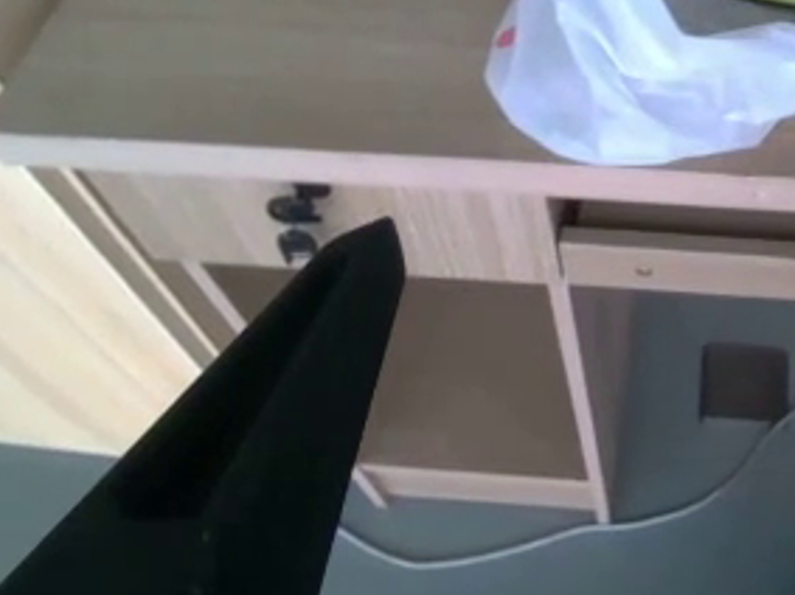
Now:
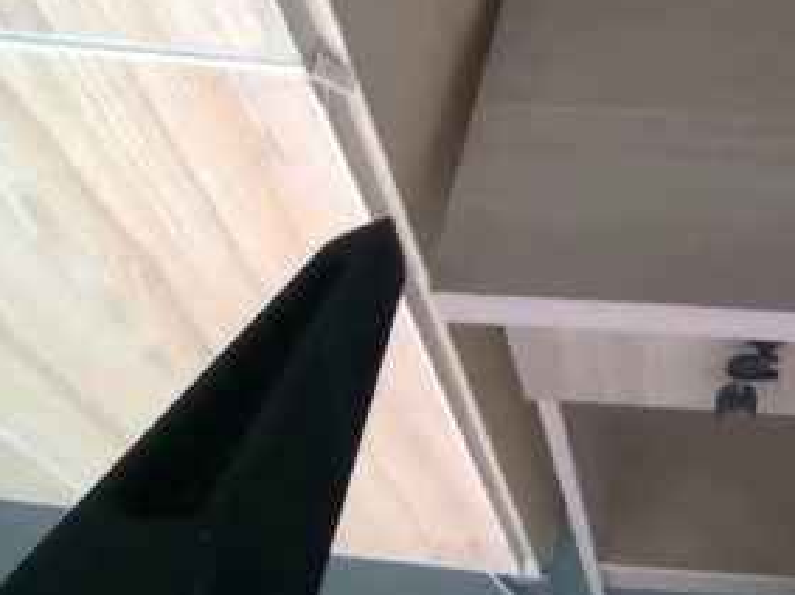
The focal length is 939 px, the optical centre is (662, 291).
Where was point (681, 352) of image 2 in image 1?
[249, 200]
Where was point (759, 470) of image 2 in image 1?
[527, 381]
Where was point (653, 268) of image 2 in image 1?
[181, 112]
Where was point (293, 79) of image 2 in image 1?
out of view
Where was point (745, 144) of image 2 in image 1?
[304, 13]
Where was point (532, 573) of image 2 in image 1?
hidden
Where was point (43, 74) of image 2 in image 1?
out of view
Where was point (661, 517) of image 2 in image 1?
[428, 423]
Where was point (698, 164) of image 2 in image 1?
[255, 29]
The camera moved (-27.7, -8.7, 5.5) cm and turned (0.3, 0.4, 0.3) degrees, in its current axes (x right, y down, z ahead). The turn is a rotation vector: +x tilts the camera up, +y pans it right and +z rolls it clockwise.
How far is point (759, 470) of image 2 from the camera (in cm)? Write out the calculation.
Match in image 1: (527, 381)
Lens distortion: small
Without the rotation = (527, 381) rotated by (-0.3, -0.4, -0.3) degrees = (521, 387)
Shift in x = 521 - 759 = -238 px
Pixels from centre = 521 - 662 = -141 px
Depth = (focal length * move right - pixels from centre * move ahead) / shift = (939 * (-27.7) - (-141) * 5.5) / (-238) = (-26010.3 - (-775.5)) / (-238) = -25234.8 / (-238) = 106.0 cm
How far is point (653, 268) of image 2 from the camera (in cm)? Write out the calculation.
Match in image 1: (181, 112)
Lens distortion: small
Without the rotation = (181, 112) rotated by (-0.3, -0.4, -0.3) degrees = (172, 119)
Shift in x = 172 - 653 = -481 px
Pixels from centre = 172 - 662 = -490 px
Depth = (focal length * move right - pixels from centre * move ahead) / shift = (939 * (-27.7) - (-490) * 5.5) / (-481) = (-26010.3 - (-2695)) / (-481) = -23315.3 / (-481) = 48.5 cm
